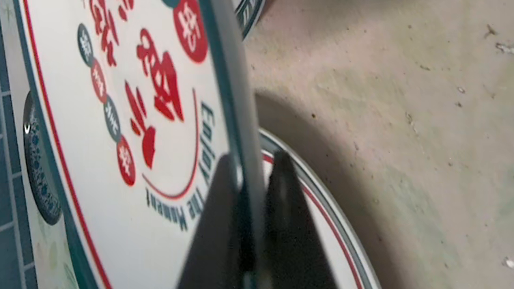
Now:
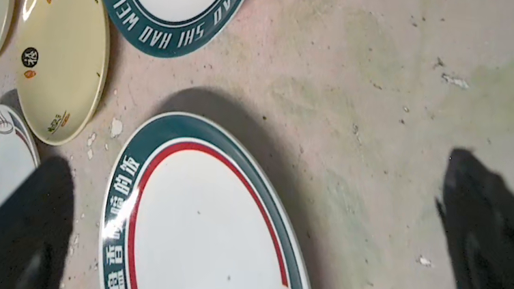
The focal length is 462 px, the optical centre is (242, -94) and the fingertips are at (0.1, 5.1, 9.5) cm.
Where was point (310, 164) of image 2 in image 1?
[368, 161]
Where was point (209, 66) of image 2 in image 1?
[252, 67]
